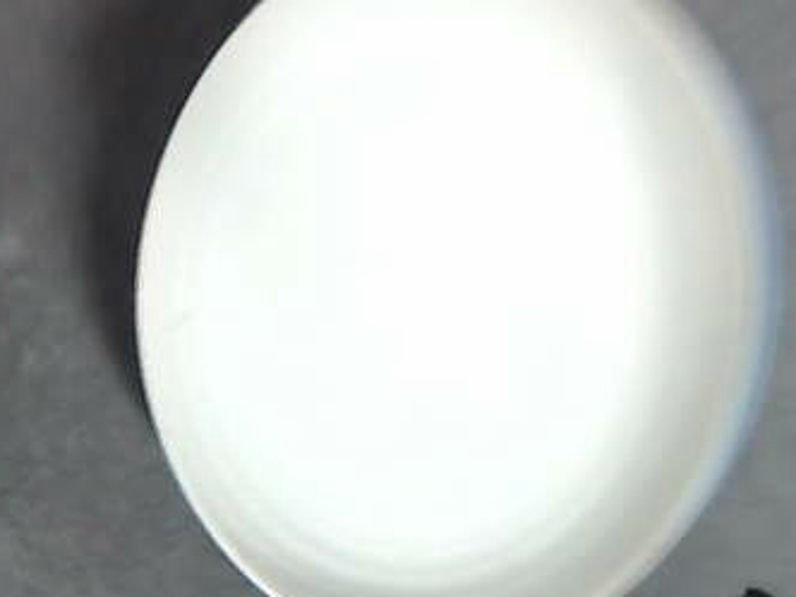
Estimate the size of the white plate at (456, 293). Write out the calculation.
Real size ≈ 20.4 cm
Edge pixels: (222, 50), (690, 518)
Size in pixels = √((690 - 222)² + (518 - 50)²) = 662 px
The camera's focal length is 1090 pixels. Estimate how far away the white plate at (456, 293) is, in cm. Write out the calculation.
Distance from the camera = focal length · real size / size in pixels = 1090 · 20.4 / 662 = 33.6 cm
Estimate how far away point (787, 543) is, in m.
0.40
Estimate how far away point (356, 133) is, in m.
0.32
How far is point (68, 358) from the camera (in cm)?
30.8
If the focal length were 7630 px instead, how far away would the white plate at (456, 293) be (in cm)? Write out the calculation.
Distance from the camera = focal length · real size / size in pixels = 7630 · 20.4 / 662 = 235.1 cm
